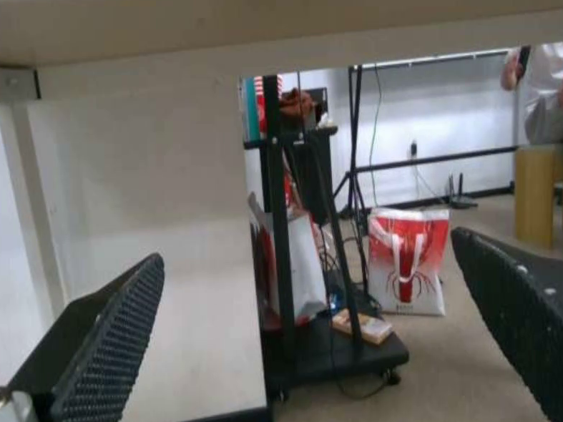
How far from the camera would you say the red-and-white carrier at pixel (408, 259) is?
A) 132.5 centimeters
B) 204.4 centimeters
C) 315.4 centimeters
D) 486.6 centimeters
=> A
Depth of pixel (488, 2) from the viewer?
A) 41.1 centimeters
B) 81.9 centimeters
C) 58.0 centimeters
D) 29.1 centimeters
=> C
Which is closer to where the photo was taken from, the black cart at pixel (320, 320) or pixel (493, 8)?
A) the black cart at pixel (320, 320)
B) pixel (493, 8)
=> B
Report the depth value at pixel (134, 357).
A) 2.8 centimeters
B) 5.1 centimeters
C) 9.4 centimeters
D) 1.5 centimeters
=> C
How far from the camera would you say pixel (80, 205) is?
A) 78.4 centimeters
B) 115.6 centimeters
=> A
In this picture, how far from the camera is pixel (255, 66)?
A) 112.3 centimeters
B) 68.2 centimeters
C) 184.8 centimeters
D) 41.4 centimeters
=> B
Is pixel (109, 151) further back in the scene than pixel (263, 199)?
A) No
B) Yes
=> A
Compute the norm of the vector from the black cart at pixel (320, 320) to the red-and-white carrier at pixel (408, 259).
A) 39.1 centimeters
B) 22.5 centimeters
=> A
